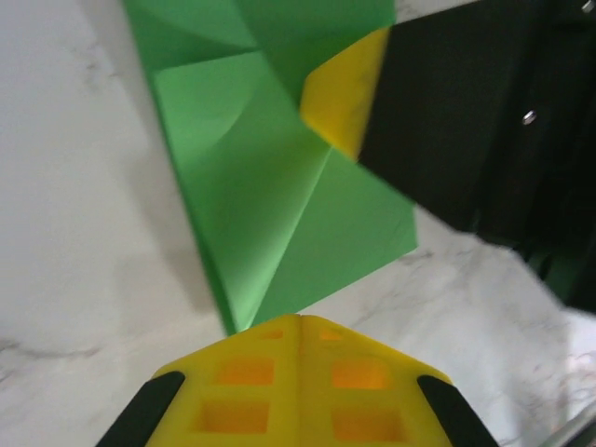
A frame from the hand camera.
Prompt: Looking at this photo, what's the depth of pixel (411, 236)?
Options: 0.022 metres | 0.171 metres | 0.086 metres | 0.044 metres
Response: 0.171 metres

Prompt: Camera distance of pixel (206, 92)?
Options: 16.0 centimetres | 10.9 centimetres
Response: 10.9 centimetres

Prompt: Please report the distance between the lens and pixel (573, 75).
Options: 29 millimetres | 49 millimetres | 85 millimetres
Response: 85 millimetres

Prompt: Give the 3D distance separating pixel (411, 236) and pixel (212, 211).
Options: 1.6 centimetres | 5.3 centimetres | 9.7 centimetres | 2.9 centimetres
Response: 9.7 centimetres

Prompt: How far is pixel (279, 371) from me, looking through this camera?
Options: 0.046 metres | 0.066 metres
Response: 0.066 metres

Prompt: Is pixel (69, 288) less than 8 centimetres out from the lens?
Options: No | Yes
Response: No

